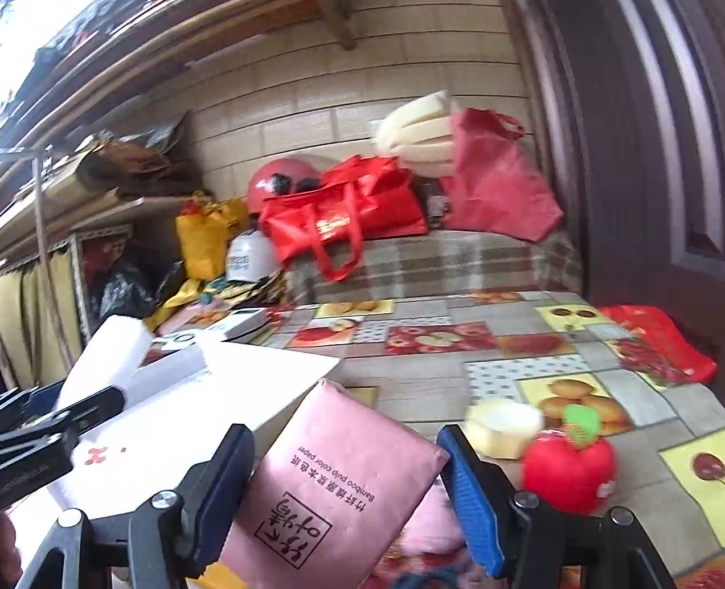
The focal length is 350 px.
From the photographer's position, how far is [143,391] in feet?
1.254

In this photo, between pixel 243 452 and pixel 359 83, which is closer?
pixel 243 452

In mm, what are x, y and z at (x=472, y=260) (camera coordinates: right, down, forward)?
(252, -81, 778)

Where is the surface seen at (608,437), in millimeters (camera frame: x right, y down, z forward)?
(215, 114, 229)

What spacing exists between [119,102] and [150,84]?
0.207 metres

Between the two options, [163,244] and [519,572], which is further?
[163,244]

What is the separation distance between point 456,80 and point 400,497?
49.05 inches

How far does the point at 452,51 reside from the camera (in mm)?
976

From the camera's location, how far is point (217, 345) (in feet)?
1.520

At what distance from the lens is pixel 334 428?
99 millimetres

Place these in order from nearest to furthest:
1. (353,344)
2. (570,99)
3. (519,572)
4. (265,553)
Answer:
(519,572)
(265,553)
(353,344)
(570,99)

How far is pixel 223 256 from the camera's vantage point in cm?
103.1

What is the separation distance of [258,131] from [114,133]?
0.796 m

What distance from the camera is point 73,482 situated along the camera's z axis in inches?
8.29

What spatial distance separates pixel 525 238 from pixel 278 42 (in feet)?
3.650

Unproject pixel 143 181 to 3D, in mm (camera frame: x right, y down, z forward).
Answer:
(-658, -370, 891)

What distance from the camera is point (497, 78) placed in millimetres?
972

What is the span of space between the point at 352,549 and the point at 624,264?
0.900 meters

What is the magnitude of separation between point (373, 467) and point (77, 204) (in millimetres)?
1096

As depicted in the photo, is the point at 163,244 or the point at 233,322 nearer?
the point at 233,322

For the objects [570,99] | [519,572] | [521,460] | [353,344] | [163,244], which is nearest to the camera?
[519,572]

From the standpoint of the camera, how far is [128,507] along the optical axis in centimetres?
19.2

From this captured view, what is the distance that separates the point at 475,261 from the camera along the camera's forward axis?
777 mm
